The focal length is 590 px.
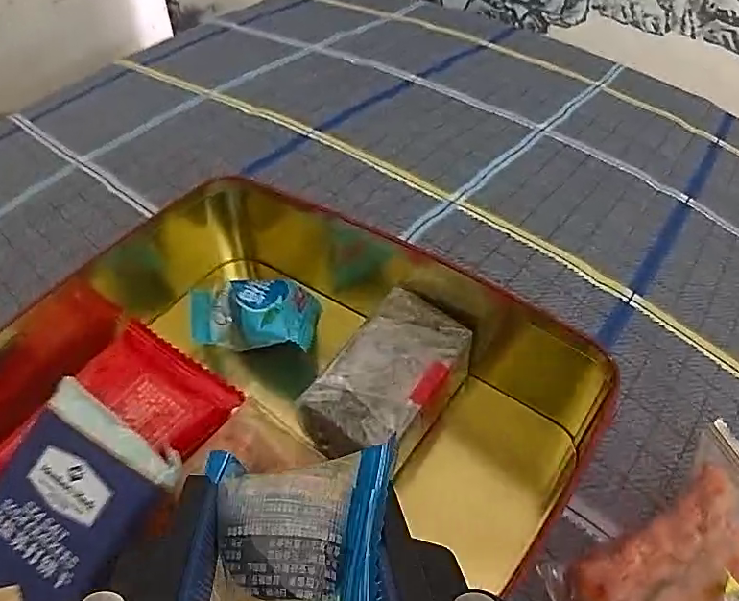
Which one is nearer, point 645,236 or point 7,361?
point 7,361

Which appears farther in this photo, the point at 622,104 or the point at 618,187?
the point at 622,104

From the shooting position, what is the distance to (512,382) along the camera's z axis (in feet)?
0.691

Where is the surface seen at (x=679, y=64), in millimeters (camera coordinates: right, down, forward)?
(333, -248, 525)

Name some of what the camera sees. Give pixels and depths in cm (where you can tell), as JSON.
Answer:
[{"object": "gold tin", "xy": [513, 353], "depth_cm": 20.1}, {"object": "clear snack packet", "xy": [283, 540]}]

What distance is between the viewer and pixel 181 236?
0.759 ft

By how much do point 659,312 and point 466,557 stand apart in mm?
152

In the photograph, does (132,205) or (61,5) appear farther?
(61,5)

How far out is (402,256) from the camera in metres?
0.209

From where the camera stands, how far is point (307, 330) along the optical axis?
0.727 feet

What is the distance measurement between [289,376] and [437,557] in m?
0.139

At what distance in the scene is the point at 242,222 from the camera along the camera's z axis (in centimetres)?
24.4

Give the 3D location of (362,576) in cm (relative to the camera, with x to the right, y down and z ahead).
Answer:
(0.0, 4.9, 9.7)

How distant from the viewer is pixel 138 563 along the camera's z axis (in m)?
0.083

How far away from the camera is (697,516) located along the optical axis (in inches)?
6.38

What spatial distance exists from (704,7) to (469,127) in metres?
0.350

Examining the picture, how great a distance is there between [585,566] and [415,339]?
0.095 m

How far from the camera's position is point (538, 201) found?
0.310 m
